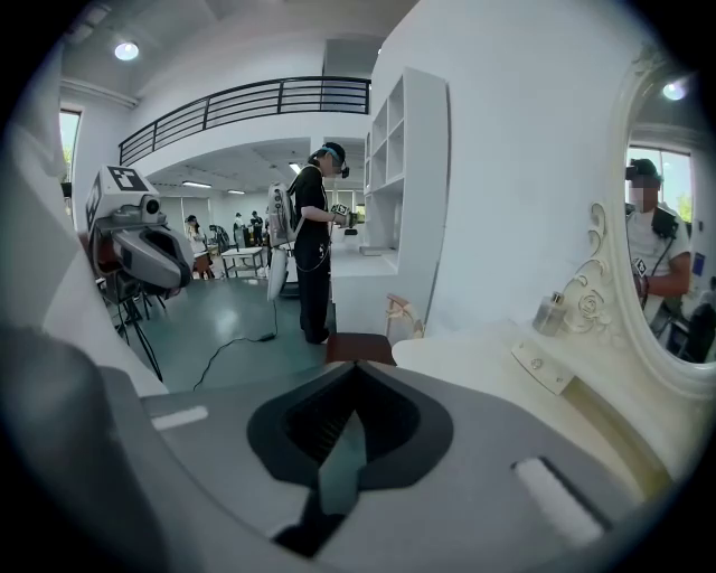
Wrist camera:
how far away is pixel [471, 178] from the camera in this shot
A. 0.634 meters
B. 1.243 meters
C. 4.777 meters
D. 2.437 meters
A.
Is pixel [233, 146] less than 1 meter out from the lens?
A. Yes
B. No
B.
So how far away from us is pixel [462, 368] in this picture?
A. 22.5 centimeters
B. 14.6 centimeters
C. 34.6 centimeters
C.
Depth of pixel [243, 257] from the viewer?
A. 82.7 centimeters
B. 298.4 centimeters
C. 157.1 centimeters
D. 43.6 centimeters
B.
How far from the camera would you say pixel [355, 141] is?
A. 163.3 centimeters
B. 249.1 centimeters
B.
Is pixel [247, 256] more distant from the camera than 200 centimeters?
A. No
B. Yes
B.
